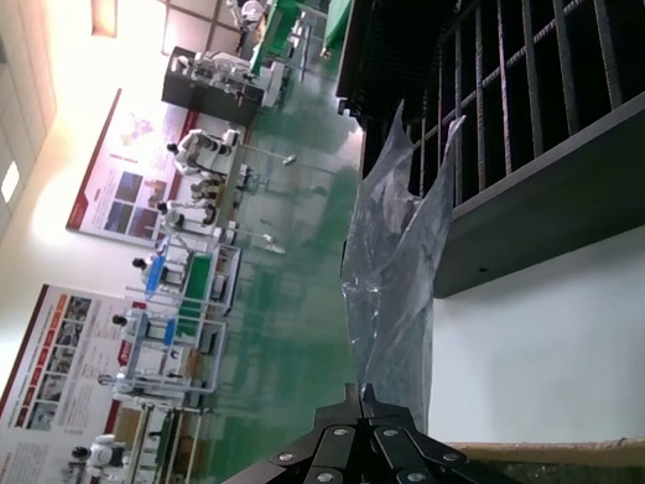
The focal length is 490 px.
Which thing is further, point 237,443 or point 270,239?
point 270,239

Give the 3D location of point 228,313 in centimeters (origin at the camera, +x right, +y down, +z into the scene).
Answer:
(-130.6, 99.6, 687.7)

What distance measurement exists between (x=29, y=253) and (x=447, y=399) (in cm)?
808.3

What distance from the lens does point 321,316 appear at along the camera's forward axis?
11.712ft

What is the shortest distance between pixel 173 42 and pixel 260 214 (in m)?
4.403

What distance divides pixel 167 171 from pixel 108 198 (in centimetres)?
106.9

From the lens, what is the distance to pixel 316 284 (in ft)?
12.675

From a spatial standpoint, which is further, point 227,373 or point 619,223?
point 227,373

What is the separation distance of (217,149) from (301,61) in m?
2.266

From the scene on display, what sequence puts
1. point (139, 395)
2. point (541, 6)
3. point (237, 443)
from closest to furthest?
point (541, 6) < point (237, 443) < point (139, 395)

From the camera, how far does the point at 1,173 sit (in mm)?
6668

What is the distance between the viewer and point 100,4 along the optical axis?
8.306 meters

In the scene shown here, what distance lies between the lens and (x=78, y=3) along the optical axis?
7835mm

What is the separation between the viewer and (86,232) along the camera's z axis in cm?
774.5

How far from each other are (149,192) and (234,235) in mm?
1739

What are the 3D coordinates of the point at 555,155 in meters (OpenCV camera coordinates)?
(0.185, -0.069, 0.376)

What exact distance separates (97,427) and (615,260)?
26.159 ft

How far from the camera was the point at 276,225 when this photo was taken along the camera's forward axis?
18.508 feet

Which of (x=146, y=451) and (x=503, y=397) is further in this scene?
(x=146, y=451)

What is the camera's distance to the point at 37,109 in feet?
23.864

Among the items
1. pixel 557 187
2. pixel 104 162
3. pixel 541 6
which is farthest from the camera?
pixel 104 162

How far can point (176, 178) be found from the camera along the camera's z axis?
334.23 inches

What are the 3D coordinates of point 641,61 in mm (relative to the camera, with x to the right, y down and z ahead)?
(269, -152, 389)
